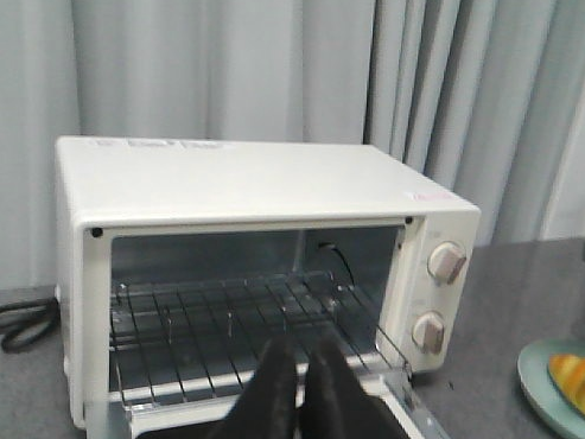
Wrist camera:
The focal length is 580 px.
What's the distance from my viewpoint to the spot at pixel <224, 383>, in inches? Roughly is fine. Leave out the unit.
20

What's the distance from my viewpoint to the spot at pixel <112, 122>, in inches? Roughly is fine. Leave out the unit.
27

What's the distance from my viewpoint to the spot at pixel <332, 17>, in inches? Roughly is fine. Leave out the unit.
29

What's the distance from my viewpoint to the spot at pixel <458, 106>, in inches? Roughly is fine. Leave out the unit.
34

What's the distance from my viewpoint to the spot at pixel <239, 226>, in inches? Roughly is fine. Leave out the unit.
18

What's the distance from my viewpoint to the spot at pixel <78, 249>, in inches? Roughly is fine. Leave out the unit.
16

